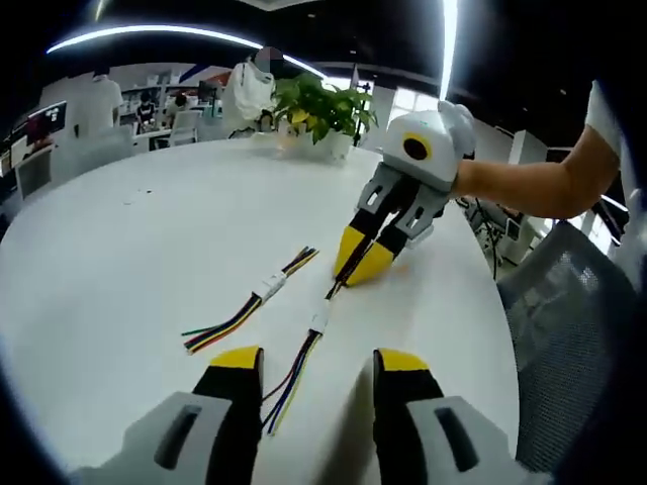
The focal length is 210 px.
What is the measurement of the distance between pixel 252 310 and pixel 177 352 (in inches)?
2.59

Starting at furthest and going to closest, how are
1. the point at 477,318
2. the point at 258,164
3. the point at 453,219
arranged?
the point at 258,164 → the point at 453,219 → the point at 477,318

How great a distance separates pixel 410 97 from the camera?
386.9cm

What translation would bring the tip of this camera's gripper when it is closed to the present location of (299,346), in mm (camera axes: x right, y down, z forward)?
(-12, 14, 10)

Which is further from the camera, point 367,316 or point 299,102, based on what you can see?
point 299,102

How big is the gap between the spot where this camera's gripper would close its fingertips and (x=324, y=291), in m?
0.062

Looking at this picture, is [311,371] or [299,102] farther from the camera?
[299,102]

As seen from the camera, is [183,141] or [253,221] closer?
[253,221]

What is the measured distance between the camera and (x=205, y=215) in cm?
25.4

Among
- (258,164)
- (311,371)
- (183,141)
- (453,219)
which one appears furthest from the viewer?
(183,141)

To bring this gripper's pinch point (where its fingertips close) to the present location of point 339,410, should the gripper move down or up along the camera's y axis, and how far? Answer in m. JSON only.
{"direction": "down", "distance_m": 0.044}

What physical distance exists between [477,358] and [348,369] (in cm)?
12.9

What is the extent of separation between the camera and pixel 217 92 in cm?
278.0

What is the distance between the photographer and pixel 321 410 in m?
0.098

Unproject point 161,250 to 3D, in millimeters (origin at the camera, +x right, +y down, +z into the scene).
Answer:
(-169, -1, 179)

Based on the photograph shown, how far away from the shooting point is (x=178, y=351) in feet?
0.346

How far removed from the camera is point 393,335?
0.155 meters

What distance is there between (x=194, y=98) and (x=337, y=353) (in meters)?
5.341

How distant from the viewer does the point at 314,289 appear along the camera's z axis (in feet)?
0.606

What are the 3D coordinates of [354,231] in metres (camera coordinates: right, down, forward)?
(0.030, -0.017, 0.195)

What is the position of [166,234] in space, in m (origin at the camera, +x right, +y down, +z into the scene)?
(-0.182, -0.019, 0.202)

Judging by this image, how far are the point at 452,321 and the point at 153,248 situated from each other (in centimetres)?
32.1

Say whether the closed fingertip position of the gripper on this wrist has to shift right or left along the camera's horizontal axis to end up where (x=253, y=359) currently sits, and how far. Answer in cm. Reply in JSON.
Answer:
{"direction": "left", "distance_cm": 3.0}

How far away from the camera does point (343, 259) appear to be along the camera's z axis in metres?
0.193

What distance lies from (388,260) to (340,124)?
0.623 meters

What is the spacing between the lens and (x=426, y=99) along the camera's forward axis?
3.703 metres

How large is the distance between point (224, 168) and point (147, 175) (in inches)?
8.35
